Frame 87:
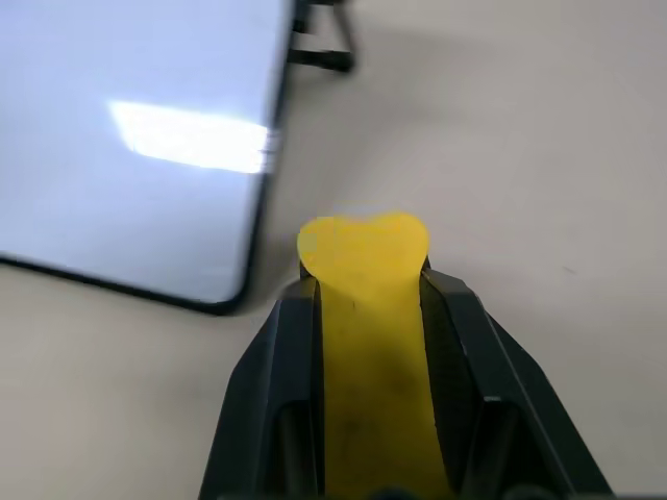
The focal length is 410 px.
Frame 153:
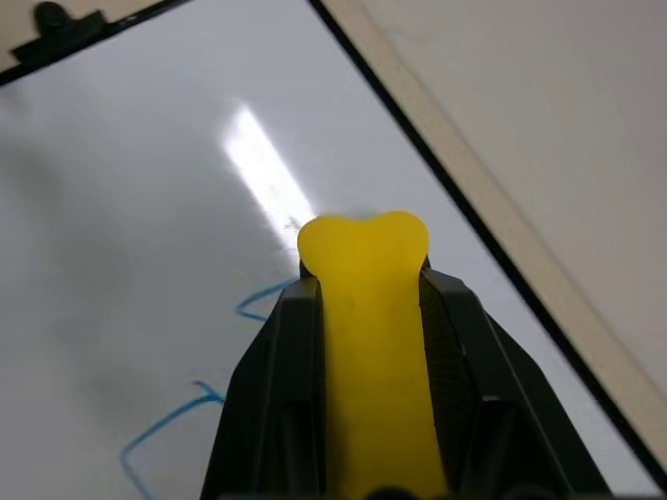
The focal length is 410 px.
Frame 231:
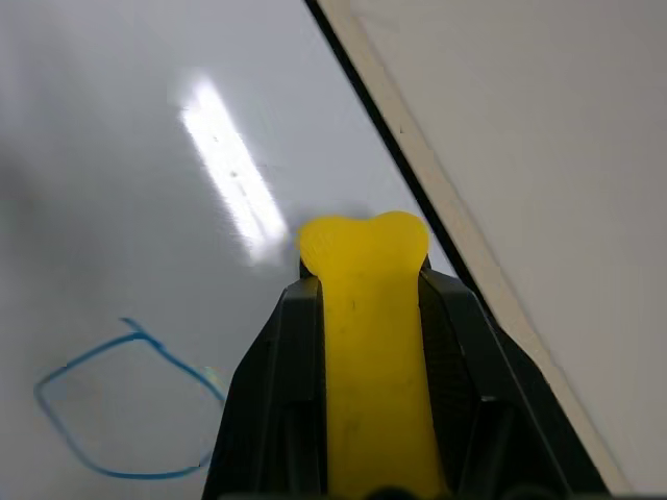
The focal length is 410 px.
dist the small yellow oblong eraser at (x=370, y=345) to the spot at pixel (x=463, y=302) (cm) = 2.2
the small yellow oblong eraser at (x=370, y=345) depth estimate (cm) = 8.8
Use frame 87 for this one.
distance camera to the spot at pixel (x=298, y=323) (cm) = 7.2
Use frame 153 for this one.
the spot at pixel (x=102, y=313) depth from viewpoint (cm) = 12.6
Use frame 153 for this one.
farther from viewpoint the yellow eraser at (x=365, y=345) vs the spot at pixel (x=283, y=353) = yellow eraser at (x=365, y=345)
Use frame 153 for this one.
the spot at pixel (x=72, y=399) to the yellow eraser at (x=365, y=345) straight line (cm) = 9.2
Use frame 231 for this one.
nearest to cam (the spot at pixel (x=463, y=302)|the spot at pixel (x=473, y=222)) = spot at pixel (x=463, y=302)
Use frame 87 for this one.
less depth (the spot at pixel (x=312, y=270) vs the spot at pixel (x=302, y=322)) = spot at pixel (x=302, y=322)
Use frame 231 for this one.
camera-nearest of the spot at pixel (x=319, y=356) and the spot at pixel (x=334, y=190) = spot at pixel (x=319, y=356)
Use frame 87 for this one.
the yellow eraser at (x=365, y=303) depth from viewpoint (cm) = 9.3
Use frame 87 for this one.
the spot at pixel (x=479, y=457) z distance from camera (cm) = 6.6
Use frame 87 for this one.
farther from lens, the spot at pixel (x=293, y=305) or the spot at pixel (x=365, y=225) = spot at pixel (x=365, y=225)
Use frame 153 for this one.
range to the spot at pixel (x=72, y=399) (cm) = 12.0
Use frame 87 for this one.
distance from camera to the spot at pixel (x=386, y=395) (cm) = 8.7
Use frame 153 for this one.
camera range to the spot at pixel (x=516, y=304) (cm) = 12.1
